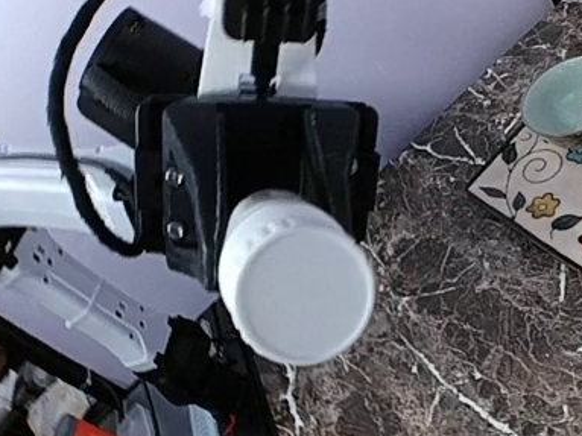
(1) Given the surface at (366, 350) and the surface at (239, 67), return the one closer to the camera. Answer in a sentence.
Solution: Of the surface at (366, 350) and the surface at (239, 67), nearest the camera position is the surface at (239, 67).
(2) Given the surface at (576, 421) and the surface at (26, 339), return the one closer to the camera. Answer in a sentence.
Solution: Of the surface at (576, 421) and the surface at (26, 339), nearest the camera position is the surface at (576, 421).
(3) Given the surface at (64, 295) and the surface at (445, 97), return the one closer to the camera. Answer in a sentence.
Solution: Of the surface at (64, 295) and the surface at (445, 97), nearest the camera position is the surface at (64, 295).
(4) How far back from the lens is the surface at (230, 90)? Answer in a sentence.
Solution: The surface at (230, 90) is at a depth of 21.9 centimetres.
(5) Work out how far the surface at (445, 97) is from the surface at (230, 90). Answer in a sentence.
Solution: The real-world distance between the surface at (445, 97) and the surface at (230, 90) is approximately 62.3 centimetres.
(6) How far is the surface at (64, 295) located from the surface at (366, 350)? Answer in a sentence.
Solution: The surface at (64, 295) and the surface at (366, 350) are 32.0 centimetres apart.
